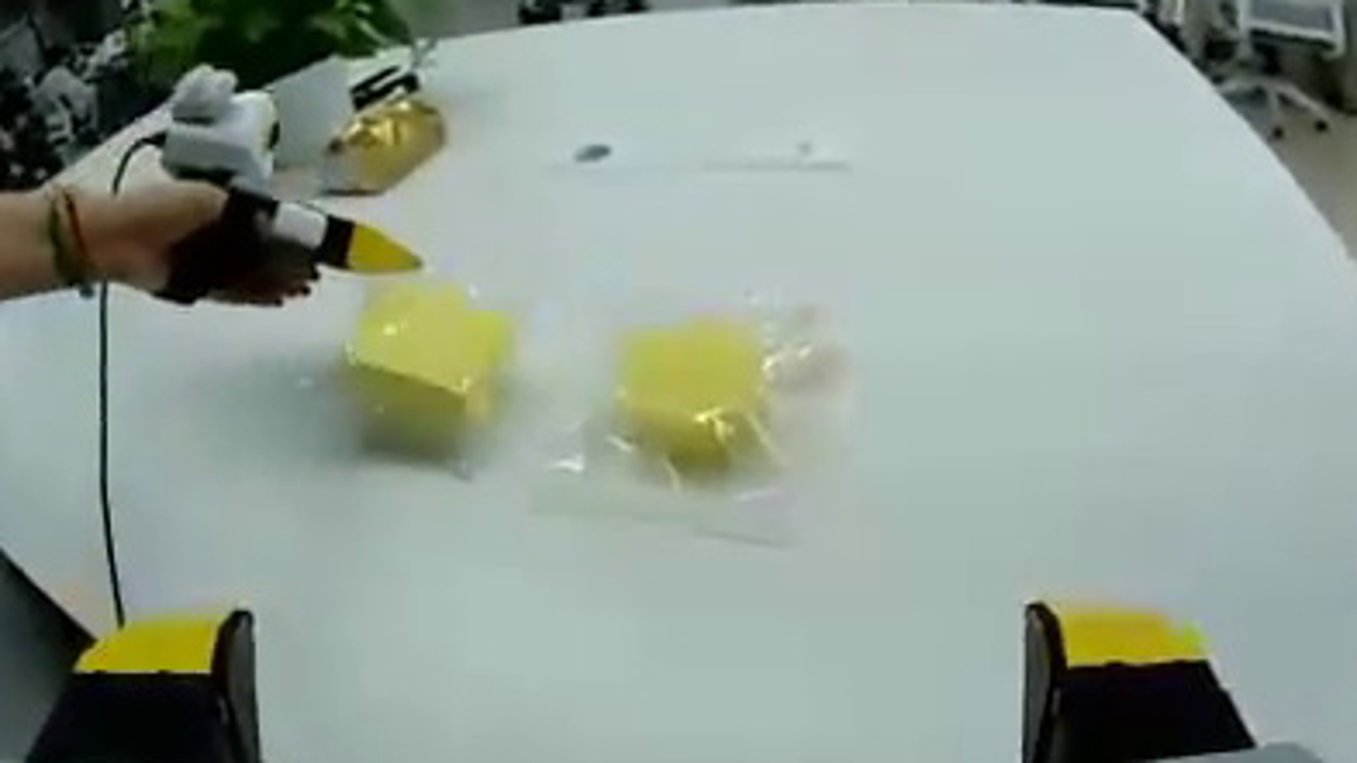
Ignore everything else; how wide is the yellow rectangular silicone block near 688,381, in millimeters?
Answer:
~74 millimeters
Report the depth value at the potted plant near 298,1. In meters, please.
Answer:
~0.79 meters
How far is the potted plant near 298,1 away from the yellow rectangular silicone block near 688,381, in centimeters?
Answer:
~74 centimeters
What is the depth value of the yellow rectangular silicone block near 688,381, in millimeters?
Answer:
~368 millimeters
